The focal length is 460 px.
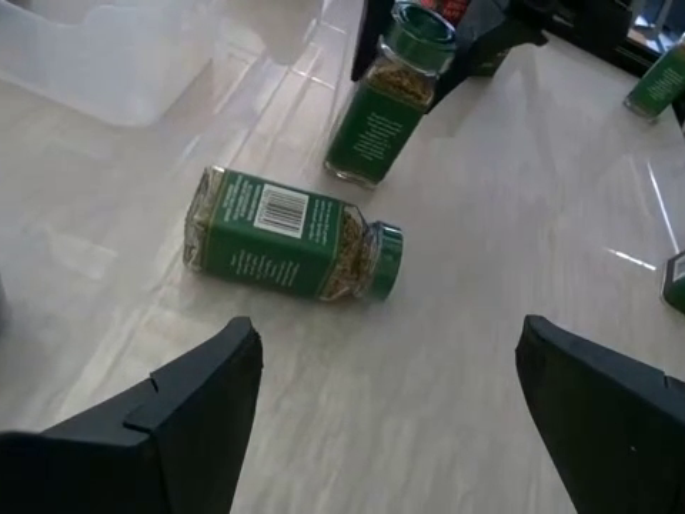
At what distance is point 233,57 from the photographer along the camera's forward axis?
0.36m

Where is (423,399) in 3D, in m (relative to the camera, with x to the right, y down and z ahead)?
(0.043, 0.075, 0.243)

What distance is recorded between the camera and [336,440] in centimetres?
21.7

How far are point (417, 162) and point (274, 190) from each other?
0.514ft

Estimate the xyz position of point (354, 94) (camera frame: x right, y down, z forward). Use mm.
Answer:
(7, -94, 269)

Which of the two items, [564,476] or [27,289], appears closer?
[564,476]

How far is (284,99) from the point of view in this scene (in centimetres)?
34.9

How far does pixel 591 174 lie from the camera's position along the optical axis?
1.407ft

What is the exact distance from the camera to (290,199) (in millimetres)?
235

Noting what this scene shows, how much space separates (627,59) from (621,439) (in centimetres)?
69.1

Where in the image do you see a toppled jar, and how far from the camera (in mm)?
[291, 234], 224 mm

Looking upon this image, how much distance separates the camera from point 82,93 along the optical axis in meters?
0.27

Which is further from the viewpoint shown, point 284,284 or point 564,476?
point 284,284

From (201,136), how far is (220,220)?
4.34 inches

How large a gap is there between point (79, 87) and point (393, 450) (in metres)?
0.26

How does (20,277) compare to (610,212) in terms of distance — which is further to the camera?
(610,212)

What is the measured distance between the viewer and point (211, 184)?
22.7 centimetres

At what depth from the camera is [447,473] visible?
224 millimetres
